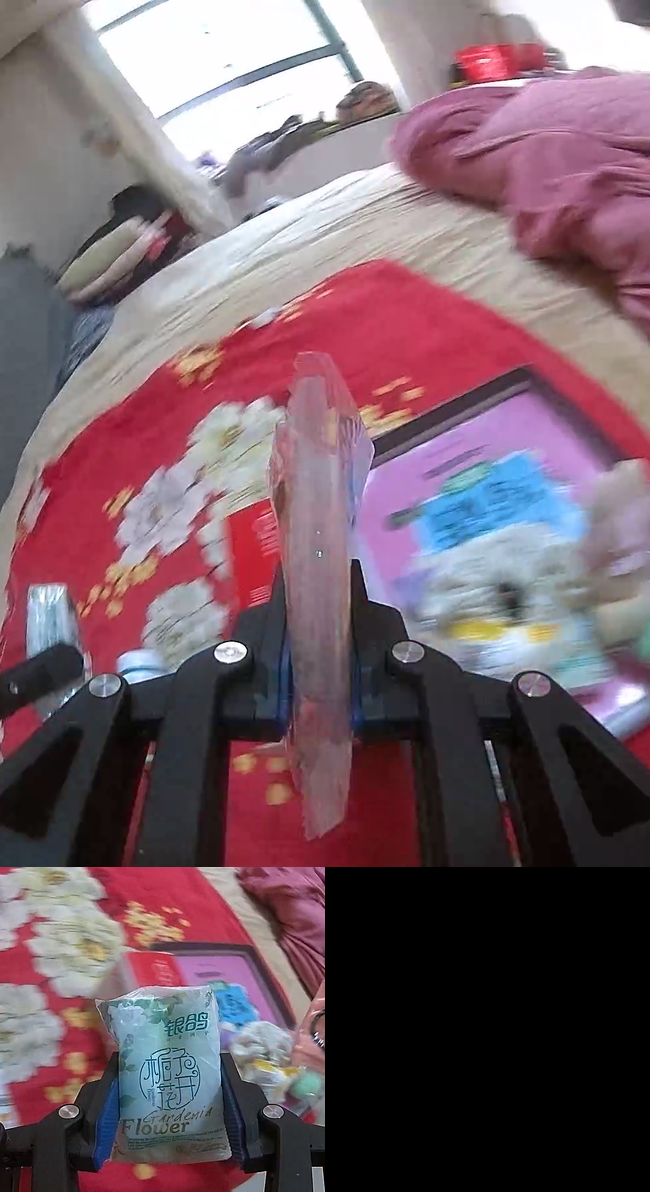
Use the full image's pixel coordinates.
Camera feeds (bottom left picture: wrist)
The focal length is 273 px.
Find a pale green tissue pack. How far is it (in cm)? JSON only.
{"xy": [168, 1075], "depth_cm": 9.7}
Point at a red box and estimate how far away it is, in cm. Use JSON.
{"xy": [153, 970], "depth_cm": 26.5}
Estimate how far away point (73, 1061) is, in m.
0.255
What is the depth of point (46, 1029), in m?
0.255
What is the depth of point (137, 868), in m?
0.500
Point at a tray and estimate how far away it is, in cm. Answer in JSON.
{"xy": [223, 970], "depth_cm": 45.1}
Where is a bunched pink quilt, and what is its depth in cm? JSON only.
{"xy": [311, 886], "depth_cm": 58.5}
